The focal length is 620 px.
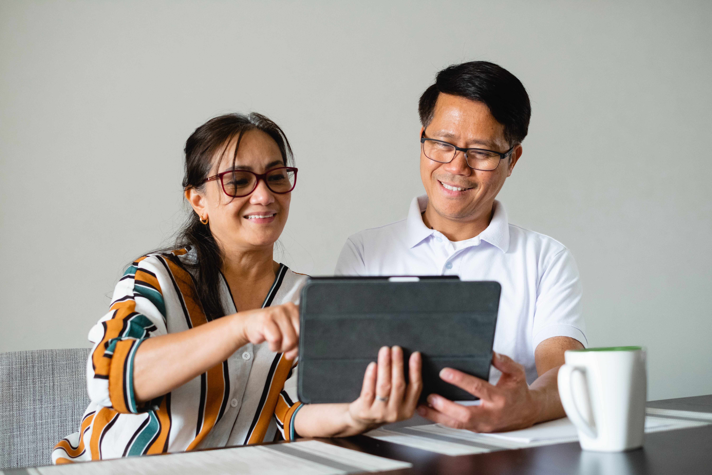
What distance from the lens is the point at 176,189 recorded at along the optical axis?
9.56ft

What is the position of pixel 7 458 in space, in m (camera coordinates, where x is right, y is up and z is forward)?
(-0.76, -0.48, 1.34)

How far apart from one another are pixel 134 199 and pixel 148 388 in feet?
6.44

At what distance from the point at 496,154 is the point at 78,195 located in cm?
194

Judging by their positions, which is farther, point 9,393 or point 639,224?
point 639,224

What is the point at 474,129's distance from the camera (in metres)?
1.67

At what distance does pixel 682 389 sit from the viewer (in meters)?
4.00

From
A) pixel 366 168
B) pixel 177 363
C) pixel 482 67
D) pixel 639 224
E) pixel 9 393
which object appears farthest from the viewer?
pixel 639 224

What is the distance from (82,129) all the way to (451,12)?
2.11 metres

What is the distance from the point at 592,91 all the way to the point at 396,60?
4.34 feet

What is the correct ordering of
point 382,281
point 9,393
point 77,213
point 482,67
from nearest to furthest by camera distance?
point 382,281
point 9,393
point 482,67
point 77,213

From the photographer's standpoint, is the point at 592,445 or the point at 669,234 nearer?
the point at 592,445

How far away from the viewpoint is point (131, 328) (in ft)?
3.63

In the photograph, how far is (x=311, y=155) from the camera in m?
3.20

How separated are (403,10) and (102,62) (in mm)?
1619

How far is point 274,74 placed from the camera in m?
3.13

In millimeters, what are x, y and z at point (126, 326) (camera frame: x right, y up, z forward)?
(-412, -160, 1104)

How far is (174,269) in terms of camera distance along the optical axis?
1.37 meters

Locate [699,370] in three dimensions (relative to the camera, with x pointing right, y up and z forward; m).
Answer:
(2.24, -0.87, 4.02)

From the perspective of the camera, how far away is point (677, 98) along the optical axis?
3.99 m

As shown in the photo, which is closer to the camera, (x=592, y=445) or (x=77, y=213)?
(x=592, y=445)

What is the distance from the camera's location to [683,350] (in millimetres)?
4004

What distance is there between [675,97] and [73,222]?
365 centimetres
